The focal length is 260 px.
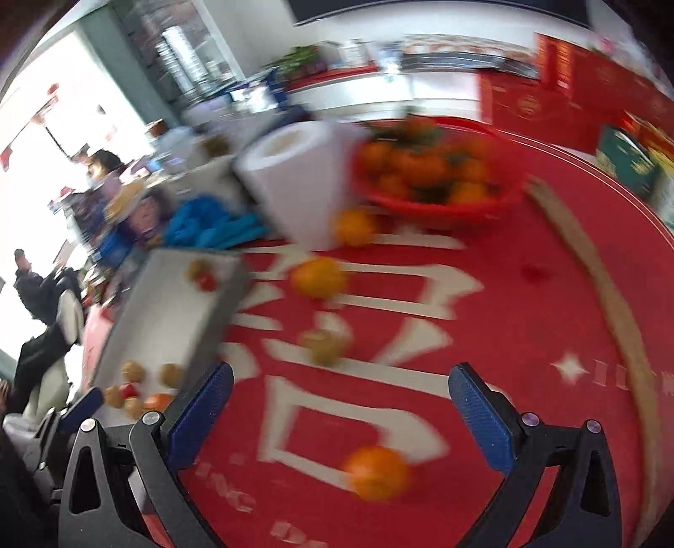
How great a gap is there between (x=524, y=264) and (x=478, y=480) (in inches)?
6.43

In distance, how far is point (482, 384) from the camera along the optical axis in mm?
85

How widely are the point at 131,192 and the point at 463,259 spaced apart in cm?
39.2

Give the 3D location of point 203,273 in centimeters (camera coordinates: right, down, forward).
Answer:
(-15.0, -1.6, 26.0)

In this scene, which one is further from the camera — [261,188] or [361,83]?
[361,83]

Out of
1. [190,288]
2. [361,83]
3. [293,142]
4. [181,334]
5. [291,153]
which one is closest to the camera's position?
[291,153]

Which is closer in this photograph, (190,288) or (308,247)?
(308,247)

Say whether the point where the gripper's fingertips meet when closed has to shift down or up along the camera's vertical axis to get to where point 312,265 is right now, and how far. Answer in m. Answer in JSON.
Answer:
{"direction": "up", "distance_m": 0.054}

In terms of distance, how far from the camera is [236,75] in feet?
4.176

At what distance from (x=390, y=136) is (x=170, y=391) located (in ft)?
1.059

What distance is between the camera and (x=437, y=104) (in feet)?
3.570

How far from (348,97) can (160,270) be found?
58.51 inches

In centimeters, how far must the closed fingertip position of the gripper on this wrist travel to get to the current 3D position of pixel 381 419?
5.9

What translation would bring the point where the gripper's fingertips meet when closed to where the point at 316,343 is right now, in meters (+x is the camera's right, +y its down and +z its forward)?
(-0.017, 0.000, 0.040)

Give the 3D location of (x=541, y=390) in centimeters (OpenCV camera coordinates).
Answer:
(13.3, 6.8, 12.3)

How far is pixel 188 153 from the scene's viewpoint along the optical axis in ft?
0.779

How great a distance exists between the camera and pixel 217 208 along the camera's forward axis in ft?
0.900

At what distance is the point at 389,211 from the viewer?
24.2 cm

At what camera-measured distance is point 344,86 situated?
1.199m

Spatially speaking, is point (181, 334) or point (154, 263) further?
point (154, 263)

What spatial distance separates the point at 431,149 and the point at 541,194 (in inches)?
5.07

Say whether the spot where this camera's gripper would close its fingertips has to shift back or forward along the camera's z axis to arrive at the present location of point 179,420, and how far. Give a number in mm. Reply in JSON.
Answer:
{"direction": "back", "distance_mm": 65}

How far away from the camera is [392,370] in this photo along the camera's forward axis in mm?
167

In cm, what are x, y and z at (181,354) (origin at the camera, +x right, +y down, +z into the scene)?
(-16.4, 6.9, 22.9)

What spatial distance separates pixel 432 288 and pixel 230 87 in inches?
81.25

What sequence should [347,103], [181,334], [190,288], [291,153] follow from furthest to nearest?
[347,103], [190,288], [181,334], [291,153]

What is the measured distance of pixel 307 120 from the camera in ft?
0.922
